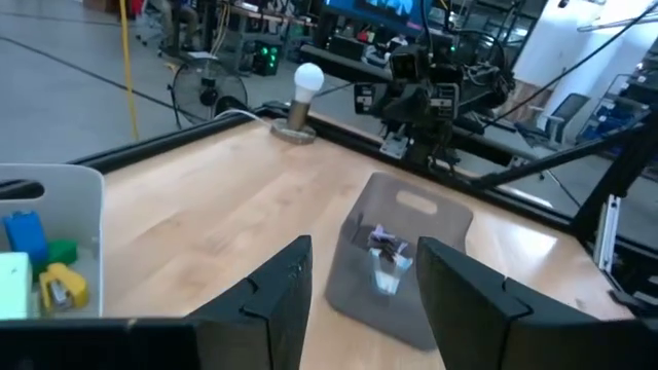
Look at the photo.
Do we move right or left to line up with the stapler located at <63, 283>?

left

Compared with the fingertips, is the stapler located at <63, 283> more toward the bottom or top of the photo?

bottom

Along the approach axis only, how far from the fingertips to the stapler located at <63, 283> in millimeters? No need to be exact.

110

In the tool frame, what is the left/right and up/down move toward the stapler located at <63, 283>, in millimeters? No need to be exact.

left: 211, then down: 95

